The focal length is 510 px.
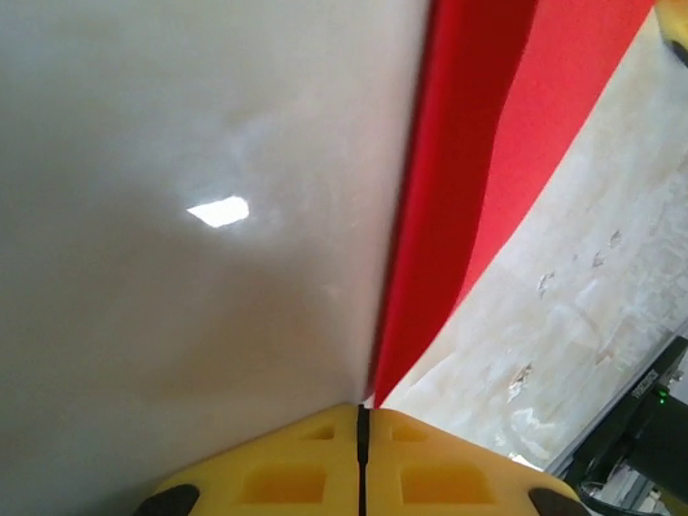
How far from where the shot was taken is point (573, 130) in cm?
10.3

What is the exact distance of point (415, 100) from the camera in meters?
0.069

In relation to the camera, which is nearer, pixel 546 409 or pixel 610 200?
pixel 610 200

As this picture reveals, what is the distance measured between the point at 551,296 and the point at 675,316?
0.286m

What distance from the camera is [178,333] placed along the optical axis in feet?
0.195

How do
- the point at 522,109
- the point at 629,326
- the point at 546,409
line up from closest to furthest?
the point at 522,109 < the point at 546,409 < the point at 629,326

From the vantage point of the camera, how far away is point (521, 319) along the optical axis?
136 mm

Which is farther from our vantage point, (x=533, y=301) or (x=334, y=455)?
(x=533, y=301)

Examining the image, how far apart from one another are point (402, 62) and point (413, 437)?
0.055m

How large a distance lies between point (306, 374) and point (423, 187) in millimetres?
34

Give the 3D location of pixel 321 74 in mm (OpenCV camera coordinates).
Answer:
(-2, -20, 56)

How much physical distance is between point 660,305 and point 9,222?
323 millimetres

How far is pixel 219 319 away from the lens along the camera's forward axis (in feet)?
0.205

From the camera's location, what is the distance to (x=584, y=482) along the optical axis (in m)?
0.333

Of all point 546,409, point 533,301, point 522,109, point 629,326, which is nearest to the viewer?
point 522,109

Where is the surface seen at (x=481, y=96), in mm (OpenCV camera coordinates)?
(19, -22, 68)

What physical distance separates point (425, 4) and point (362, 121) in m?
0.016

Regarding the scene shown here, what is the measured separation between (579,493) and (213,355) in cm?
34.8

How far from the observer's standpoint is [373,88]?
63 millimetres

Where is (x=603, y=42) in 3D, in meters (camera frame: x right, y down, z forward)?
(0.050, -0.041, 0.095)

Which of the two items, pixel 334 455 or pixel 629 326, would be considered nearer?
pixel 334 455

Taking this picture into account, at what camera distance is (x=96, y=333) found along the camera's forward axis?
0.052m

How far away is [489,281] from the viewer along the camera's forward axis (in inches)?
4.35
